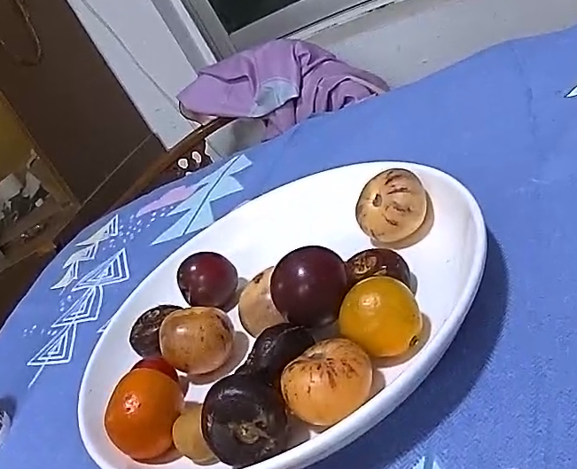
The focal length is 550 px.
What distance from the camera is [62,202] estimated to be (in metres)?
1.332

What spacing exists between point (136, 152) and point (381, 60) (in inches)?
27.93

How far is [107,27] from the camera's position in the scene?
144.2cm

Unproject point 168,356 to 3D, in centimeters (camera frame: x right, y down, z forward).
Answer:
(-6.8, 6.8, 29.9)

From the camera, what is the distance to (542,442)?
0.182 m

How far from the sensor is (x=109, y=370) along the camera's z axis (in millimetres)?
338

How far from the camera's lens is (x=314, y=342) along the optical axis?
26.0 centimetres

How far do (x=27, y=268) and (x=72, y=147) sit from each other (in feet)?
1.052

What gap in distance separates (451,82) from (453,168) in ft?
0.552

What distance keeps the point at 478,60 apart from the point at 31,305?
593 millimetres

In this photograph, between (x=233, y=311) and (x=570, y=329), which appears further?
(x=233, y=311)

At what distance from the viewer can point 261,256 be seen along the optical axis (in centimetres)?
39.6

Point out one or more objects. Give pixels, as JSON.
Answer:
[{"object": "white plate", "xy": [450, 283]}]

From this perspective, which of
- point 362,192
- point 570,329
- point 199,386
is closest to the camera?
point 570,329

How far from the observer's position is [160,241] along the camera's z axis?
55.4 centimetres

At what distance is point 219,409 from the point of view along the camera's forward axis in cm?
22.2

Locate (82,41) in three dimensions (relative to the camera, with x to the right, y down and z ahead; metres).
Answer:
(-0.584, -0.573, 1.425)

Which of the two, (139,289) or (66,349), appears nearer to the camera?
(139,289)
